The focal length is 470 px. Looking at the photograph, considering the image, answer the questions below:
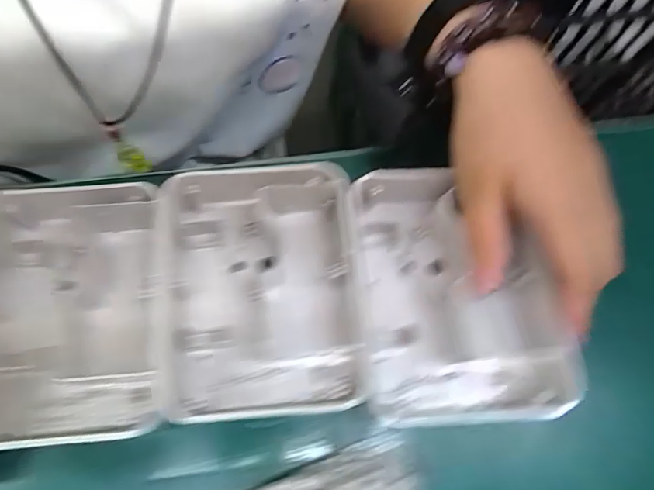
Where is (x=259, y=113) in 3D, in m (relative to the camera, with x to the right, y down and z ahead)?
(-0.050, -0.098, 0.345)

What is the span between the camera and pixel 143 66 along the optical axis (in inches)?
8.17

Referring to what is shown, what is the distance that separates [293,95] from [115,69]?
0.531 ft

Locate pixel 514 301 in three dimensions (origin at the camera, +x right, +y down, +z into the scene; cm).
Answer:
(9.8, 3.0, 25.8)

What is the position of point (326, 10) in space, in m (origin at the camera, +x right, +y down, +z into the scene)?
(-0.001, -0.144, 0.288)

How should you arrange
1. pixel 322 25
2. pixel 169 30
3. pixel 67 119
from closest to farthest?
1. pixel 169 30
2. pixel 67 119
3. pixel 322 25

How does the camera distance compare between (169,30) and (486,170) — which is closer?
(169,30)

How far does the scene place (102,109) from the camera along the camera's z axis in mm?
223

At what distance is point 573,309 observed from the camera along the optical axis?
231 millimetres

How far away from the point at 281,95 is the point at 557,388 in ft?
0.823

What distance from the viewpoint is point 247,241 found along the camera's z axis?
27.6 centimetres

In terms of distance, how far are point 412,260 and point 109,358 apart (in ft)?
0.581

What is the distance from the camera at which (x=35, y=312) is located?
25.5cm

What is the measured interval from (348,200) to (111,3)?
5.54 inches

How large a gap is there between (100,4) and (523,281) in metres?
0.233

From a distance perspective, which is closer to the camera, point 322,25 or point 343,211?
point 343,211

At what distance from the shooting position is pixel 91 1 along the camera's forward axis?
17.8 centimetres

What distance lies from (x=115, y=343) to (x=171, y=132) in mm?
122

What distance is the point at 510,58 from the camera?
0.231 metres

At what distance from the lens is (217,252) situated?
270mm

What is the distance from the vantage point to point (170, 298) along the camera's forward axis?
231 millimetres

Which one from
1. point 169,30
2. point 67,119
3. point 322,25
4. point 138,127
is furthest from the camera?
point 322,25
